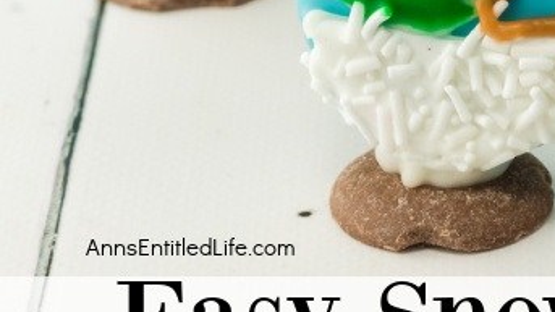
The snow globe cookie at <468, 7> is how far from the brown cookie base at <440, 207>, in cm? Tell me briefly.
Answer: About 4.1 centimeters apart.
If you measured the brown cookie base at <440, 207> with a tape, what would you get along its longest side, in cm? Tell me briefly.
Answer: 3.6 centimeters, roughly.
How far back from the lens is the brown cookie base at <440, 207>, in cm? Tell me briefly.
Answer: Roughly 53.5 centimeters.
